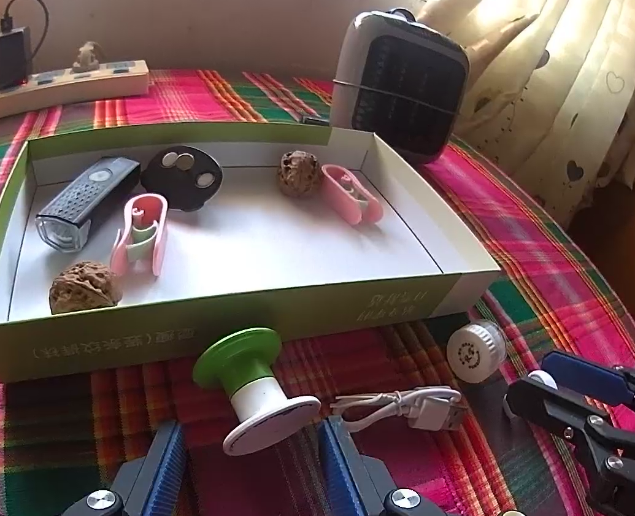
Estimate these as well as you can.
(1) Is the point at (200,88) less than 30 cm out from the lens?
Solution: nope
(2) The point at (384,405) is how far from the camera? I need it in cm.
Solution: 13.7 cm from the camera.
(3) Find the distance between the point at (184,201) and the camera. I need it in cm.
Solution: The depth is 19.4 cm.
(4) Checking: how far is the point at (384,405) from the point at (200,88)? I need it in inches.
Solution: I'd say 15.3 in.
